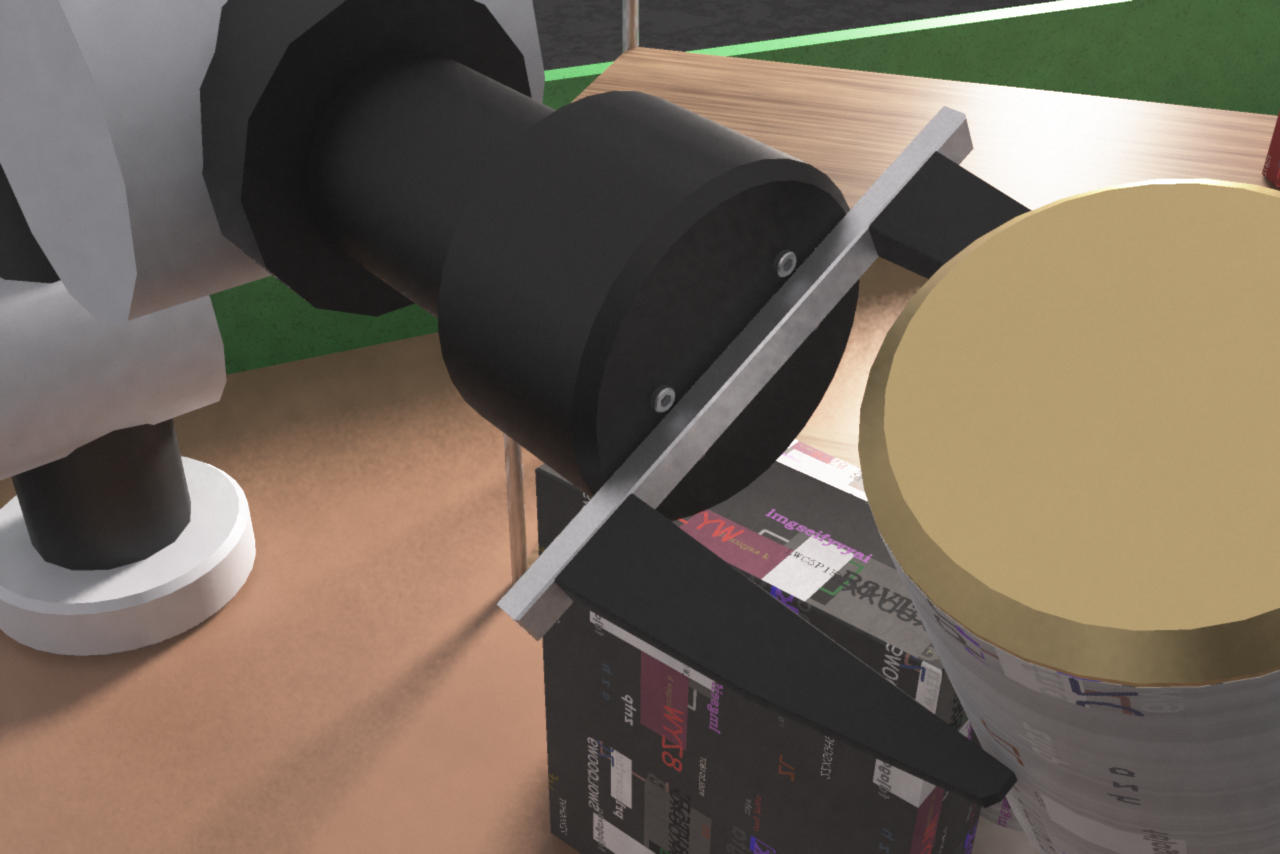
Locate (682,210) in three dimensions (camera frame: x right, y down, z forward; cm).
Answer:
(0.7, -3.6, 22.3)

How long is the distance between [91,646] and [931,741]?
57.7 centimetres

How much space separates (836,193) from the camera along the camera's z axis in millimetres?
249

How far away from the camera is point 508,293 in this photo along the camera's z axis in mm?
236

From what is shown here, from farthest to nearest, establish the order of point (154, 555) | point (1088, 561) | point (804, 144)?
point (154, 555) > point (804, 144) > point (1088, 561)

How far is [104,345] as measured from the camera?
61.6cm

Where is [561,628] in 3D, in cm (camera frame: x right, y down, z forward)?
(-3.0, 7.7, 51.4)

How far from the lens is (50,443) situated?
0.620m

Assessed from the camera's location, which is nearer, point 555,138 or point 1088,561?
point 1088,561

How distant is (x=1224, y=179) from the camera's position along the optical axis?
60.0 centimetres

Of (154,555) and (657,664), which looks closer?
(657,664)

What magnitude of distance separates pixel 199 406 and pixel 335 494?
13.6 cm

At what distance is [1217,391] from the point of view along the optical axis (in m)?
0.144

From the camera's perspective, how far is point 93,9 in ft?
0.942

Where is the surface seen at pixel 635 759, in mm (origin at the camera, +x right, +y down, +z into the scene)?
(-2, 129, 520)

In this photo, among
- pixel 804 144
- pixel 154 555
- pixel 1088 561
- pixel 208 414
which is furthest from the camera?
pixel 208 414

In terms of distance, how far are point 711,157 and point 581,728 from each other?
1.145ft

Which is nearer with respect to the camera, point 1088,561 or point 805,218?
point 1088,561

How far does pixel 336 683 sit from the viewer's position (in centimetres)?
66.6

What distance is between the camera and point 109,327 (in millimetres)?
616

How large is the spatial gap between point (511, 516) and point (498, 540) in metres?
0.065

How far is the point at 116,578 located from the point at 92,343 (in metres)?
0.133

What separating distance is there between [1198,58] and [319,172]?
1033mm
